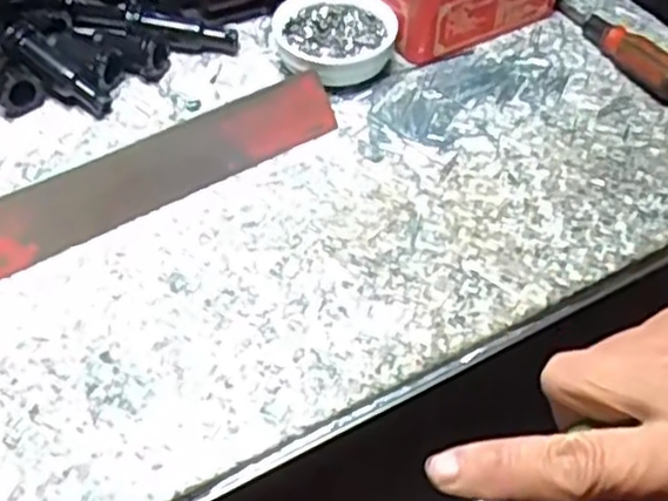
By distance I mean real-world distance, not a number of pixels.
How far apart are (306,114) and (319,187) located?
4.5cm

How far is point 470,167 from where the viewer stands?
0.448 m

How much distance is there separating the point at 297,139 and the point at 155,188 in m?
0.083

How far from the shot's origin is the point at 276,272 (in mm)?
398

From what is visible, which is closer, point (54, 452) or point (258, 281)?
point (54, 452)

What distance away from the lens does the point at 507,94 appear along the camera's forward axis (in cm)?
48.9

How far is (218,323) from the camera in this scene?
1.238 ft

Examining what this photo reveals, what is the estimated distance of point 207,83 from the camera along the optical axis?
19.38 inches

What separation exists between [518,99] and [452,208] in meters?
0.102

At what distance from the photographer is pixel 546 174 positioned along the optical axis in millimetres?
447

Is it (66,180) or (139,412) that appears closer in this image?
(139,412)

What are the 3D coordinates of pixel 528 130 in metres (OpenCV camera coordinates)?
(0.111, -0.068, 0.467)

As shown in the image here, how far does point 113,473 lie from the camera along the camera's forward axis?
32.9 centimetres

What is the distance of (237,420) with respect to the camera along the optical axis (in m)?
0.343

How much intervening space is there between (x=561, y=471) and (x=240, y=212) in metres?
0.241

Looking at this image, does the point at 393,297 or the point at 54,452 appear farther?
the point at 393,297

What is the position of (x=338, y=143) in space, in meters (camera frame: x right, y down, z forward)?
(0.003, -0.060, 0.460)

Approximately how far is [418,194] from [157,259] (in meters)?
0.138

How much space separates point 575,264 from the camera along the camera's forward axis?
0.402 meters

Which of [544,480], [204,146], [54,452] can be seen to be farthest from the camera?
[204,146]

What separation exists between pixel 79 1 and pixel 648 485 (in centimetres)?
44.3

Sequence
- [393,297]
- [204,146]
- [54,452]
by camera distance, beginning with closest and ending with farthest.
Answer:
[54,452]
[393,297]
[204,146]

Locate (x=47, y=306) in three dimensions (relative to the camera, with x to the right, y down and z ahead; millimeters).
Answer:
(-132, 26, 383)
